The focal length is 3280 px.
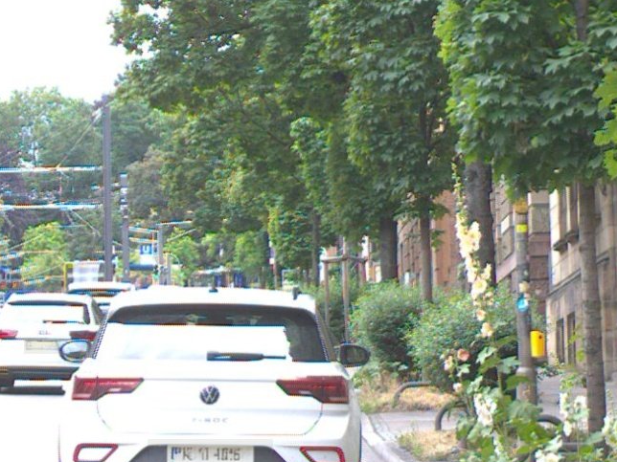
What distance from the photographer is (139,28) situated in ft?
154

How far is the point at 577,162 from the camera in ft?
67.0

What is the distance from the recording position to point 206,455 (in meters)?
18.1

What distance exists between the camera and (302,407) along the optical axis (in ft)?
59.6

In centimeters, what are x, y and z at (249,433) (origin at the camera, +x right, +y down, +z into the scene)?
(-33, 111, 1815)

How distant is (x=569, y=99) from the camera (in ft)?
67.6

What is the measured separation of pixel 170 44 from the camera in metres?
47.4

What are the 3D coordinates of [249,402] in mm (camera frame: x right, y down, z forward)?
(-324, 943, 18111)

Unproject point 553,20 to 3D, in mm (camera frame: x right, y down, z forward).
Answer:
(1516, -1295, 20382)

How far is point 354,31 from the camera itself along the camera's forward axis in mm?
38102

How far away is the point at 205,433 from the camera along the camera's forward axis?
1814 centimetres

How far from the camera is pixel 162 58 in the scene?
45828 millimetres
